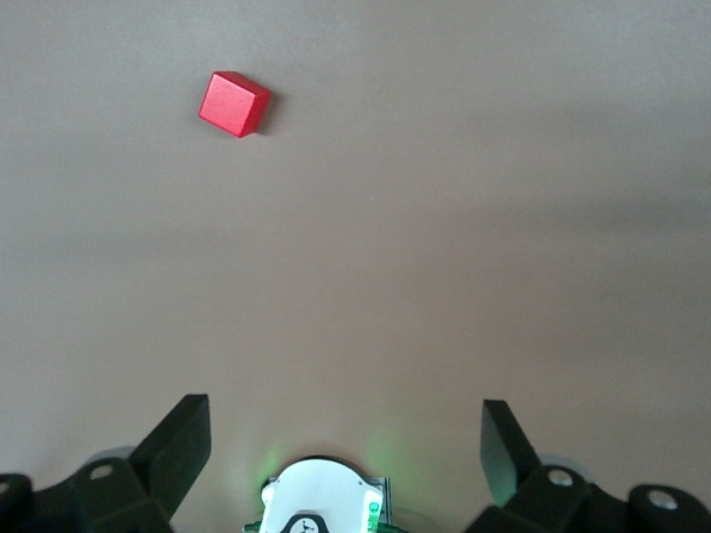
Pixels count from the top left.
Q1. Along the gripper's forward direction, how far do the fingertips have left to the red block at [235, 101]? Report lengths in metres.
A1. 0.31 m ahead.

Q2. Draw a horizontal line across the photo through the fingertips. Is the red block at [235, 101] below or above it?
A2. The red block at [235, 101] appears above the fingertips in the photo.

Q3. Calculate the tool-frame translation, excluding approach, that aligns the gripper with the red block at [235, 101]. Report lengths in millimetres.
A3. Move 130 mm to the left and 187 mm up.

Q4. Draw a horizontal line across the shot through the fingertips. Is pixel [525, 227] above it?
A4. Yes.

